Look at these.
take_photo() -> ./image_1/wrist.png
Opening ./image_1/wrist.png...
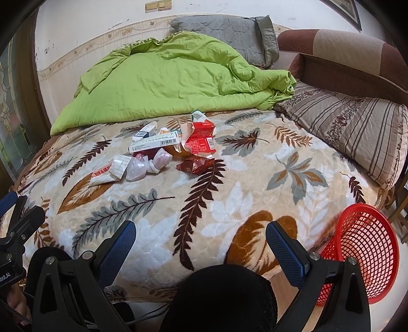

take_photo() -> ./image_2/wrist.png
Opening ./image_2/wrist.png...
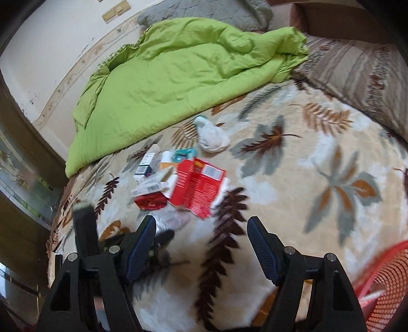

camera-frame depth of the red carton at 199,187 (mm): 253
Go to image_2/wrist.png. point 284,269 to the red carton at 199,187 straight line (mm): 199
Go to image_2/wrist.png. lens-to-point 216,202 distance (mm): 257
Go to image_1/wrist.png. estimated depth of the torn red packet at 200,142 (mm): 347
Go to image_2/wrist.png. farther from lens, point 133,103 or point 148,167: point 133,103
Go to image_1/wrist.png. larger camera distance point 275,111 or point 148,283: point 275,111
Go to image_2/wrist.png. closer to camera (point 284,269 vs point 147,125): point 284,269
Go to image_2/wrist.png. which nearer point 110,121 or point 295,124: point 295,124
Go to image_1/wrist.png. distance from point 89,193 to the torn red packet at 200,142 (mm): 278
